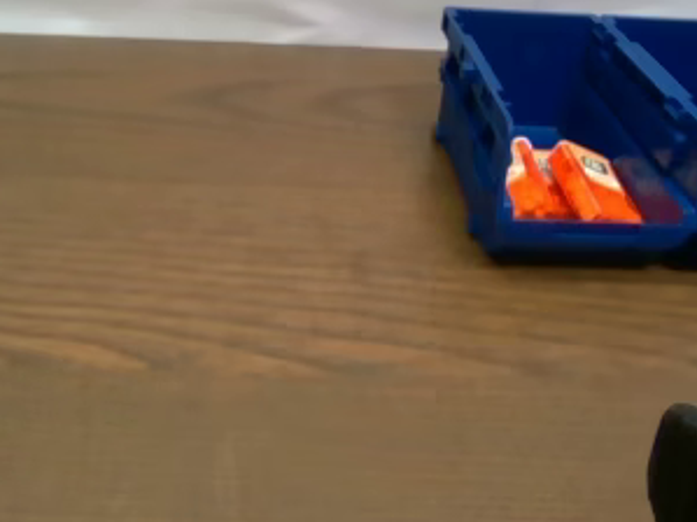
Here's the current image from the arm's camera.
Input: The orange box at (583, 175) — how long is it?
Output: 4.9 centimetres
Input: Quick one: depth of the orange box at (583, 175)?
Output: 38.7 centimetres
